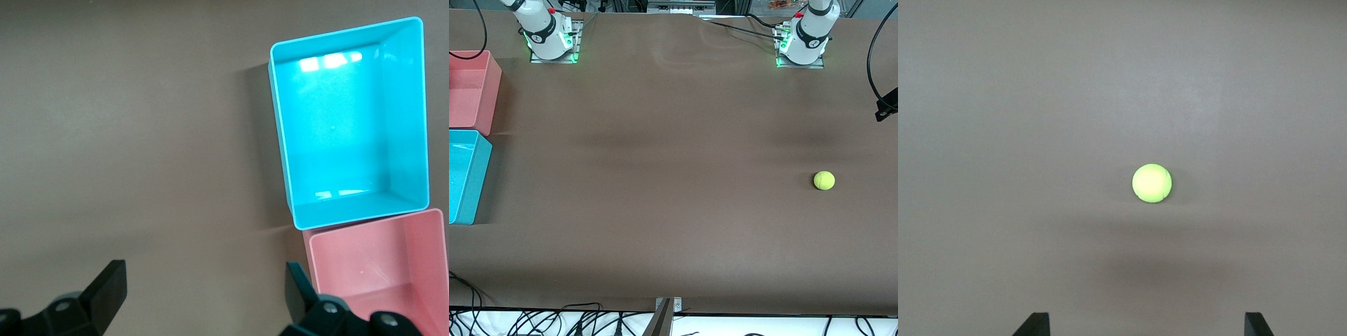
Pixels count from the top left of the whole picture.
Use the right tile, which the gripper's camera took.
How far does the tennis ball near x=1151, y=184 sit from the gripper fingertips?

15.2 inches

